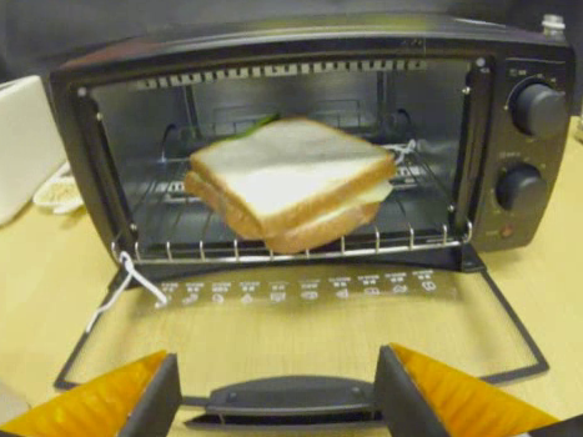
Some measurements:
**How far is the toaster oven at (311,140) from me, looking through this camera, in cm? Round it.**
Roughly 26 cm

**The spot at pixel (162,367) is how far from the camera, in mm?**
Roughly 130 mm

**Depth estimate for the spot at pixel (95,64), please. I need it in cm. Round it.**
Roughly 19 cm

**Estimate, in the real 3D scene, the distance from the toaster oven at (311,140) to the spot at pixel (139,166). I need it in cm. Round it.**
Roughly 13 cm

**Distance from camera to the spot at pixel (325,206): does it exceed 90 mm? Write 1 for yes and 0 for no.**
1

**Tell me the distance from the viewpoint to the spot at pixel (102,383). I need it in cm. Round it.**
Roughly 11 cm

